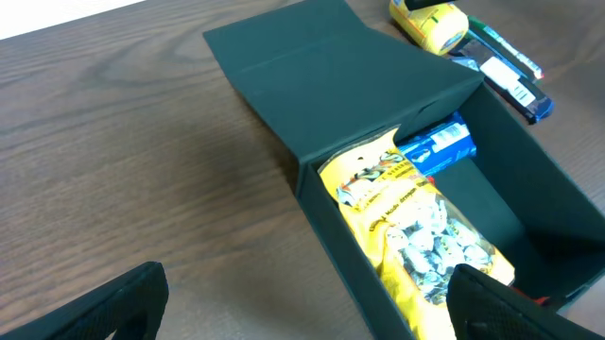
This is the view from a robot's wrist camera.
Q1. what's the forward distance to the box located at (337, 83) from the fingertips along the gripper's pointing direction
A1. 25.1 cm.

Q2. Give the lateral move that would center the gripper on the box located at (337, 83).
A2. Right: 3.3 cm.

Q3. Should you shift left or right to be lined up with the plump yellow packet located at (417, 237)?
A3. Right.

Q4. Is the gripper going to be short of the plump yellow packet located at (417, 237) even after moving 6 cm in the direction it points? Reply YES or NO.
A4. YES.

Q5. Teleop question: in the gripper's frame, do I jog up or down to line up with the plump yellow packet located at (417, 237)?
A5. Down.

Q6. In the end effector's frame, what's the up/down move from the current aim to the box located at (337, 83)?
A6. Up: 1.4 cm.

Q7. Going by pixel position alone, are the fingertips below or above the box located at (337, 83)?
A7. Below.

